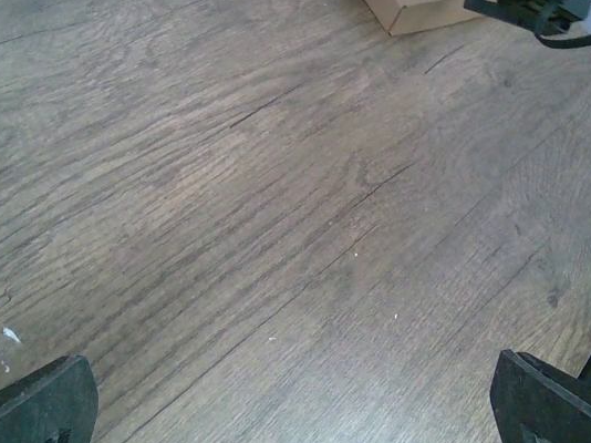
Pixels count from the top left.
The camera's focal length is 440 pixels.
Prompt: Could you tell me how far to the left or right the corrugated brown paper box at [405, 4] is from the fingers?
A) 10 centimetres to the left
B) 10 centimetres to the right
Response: B

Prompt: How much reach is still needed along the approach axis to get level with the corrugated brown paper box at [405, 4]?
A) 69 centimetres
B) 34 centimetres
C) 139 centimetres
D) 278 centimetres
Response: B

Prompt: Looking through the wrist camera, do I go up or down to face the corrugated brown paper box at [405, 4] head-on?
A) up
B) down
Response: A

